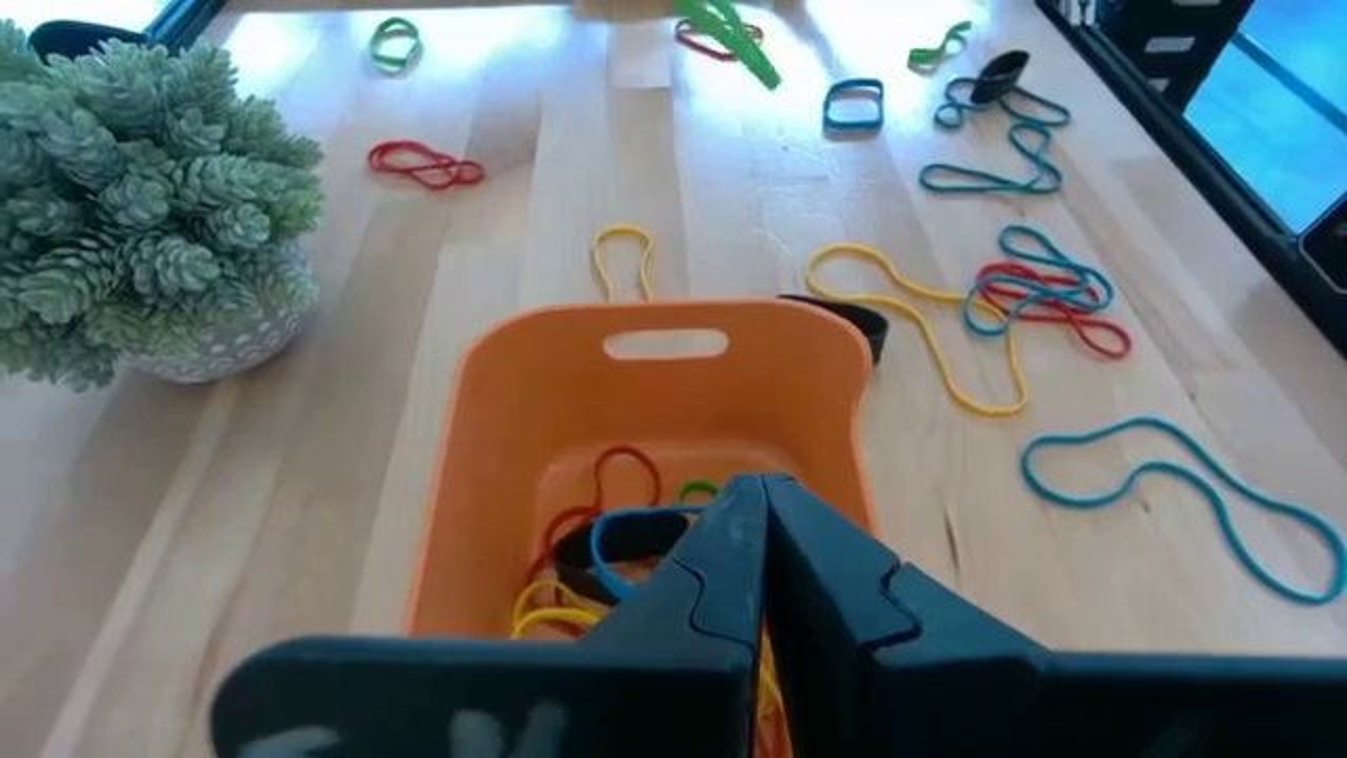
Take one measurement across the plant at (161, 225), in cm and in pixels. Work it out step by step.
Actual size ~ 12.1 cm
Edge pixels: (161, 47), (161, 354)
Size in the image = 354 - 47 = 307 px
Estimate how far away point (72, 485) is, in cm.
29.3
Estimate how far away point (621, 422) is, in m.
0.294
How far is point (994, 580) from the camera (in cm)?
26.8
